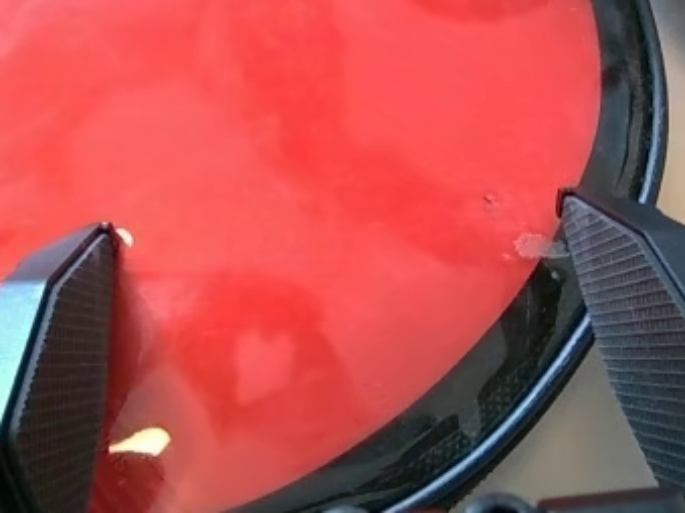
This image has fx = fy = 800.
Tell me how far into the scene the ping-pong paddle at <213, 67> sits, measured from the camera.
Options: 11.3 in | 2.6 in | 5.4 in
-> 5.4 in
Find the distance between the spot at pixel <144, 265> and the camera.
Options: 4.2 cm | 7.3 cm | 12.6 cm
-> 12.6 cm
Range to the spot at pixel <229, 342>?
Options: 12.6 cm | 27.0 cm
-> 12.6 cm
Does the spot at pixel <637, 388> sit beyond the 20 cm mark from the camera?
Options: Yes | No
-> No
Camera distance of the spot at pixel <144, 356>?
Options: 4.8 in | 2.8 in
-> 4.8 in
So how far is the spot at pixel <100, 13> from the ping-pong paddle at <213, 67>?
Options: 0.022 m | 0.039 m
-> 0.022 m
